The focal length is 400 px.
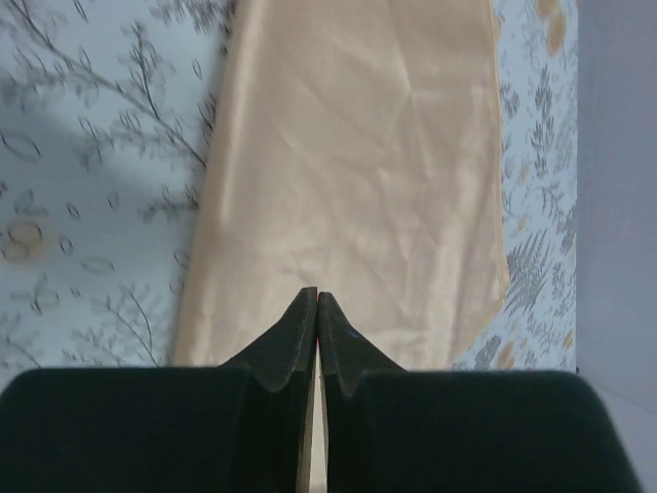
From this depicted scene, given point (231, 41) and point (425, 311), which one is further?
point (425, 311)

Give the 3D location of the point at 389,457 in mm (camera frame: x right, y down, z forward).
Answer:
(5, 15, 30)

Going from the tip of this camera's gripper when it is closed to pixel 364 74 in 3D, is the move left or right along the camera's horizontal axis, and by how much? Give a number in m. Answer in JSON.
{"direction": "right", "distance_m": 0.022}

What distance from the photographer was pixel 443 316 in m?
0.337

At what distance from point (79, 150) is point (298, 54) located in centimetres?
9.0

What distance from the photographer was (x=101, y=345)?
0.504 ft

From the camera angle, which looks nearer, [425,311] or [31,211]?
[31,211]

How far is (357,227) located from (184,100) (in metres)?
0.116

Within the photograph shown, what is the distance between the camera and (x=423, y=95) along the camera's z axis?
22.1 cm

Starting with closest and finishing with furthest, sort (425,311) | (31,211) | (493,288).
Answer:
(31,211)
(425,311)
(493,288)

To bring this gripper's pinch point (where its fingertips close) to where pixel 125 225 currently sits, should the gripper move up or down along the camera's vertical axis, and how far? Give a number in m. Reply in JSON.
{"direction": "up", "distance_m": 0.027}

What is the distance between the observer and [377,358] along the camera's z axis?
0.084m

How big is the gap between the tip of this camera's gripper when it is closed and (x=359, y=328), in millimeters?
120

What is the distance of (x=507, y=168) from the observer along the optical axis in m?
0.319

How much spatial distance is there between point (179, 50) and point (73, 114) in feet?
0.131

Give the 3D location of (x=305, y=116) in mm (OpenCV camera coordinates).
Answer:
(-7, -59, 176)

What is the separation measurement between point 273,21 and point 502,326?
40.8cm

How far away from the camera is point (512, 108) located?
0.955ft

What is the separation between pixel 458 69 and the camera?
233 millimetres

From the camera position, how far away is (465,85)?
24.3cm

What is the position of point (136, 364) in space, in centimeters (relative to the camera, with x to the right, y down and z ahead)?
(-7.7, 4.7, 16.6)

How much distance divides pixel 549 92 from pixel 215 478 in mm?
378

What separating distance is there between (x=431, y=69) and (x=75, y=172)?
182mm

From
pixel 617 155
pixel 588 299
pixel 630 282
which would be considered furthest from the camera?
pixel 588 299

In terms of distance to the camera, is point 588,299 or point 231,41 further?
point 588,299

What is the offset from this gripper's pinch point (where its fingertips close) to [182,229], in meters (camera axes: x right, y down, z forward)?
(-0.053, -0.026, 0.009)

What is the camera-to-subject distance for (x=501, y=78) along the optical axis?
10.53 inches
